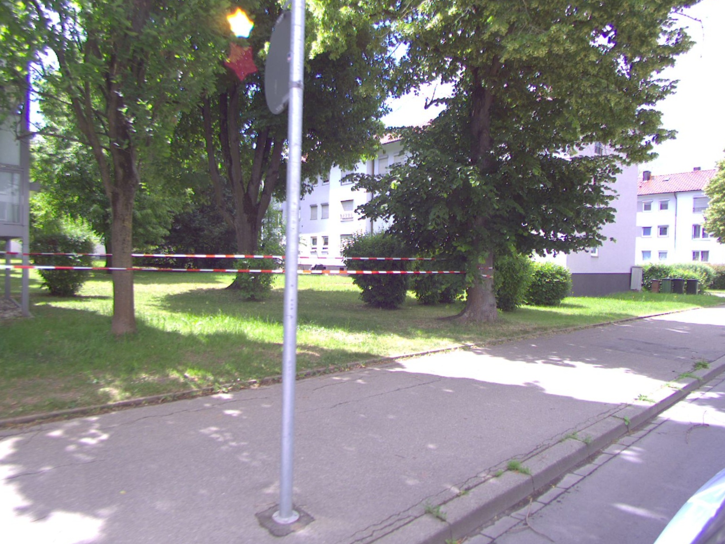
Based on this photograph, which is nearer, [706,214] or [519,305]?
[519,305]

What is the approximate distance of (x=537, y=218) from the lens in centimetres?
970

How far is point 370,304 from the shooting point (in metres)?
14.6

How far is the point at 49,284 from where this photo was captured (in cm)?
1238

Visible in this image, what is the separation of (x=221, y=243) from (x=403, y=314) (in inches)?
999

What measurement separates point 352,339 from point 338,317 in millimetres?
2704

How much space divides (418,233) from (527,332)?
3.82 m

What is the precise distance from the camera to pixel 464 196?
10.8 meters

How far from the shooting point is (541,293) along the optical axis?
1777 centimetres

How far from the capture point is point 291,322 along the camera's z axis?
9.30m

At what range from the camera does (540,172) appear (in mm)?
10139

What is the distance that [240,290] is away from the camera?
14.3 metres

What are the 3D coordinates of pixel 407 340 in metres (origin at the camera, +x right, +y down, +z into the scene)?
(0.74, 1.11, 7.83)

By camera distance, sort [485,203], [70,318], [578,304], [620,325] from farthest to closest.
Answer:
1. [578,304]
2. [620,325]
3. [485,203]
4. [70,318]

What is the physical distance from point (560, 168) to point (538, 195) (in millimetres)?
784

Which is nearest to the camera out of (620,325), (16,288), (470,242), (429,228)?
(470,242)

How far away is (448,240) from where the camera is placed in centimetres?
1194

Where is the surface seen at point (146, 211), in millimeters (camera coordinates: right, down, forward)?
(-10106, -2730, 21055)

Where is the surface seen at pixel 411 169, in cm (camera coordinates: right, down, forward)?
(98, -199, 939)

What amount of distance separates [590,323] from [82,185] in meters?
21.3

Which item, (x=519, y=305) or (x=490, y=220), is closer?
(x=490, y=220)

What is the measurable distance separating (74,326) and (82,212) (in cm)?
1629

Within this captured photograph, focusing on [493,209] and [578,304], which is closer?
[493,209]
